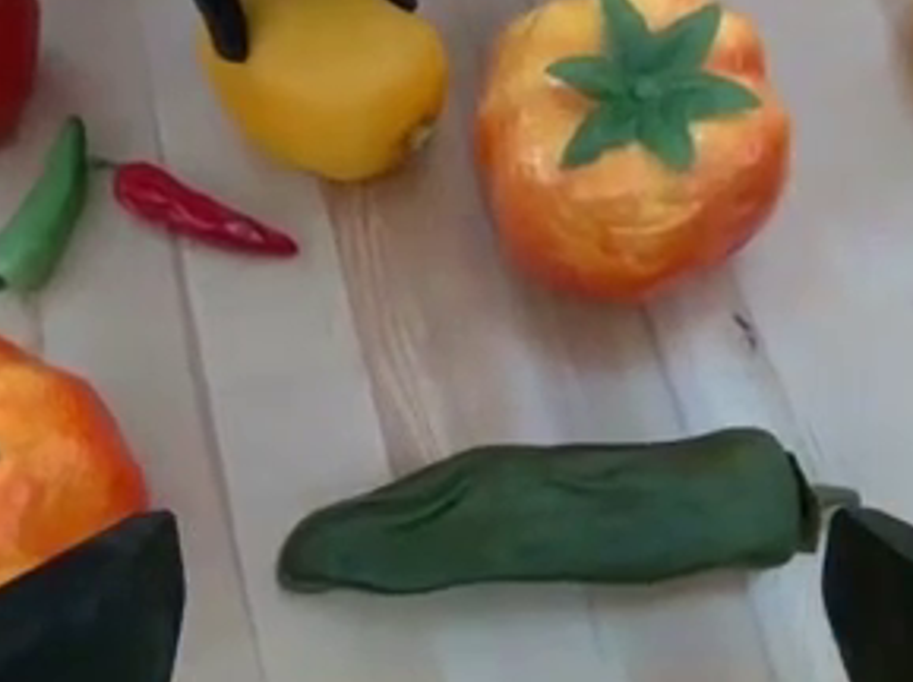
Prompt: Compute the depth of the dark green pepper at x=538, y=513 in camera coordinates. Give it in metres. Round it. Format: JSON
Response: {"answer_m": 0.24}

Prompt: Looking at the picture, what's the actual width of the dark green pepper at x=538, y=513 in metres? Round it. Format: JSON
Response: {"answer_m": 0.03}

Prompt: How long is the dark green pepper at x=538, y=513 from one end to the other in metres? Round it. Format: JSON
Response: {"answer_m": 0.14}

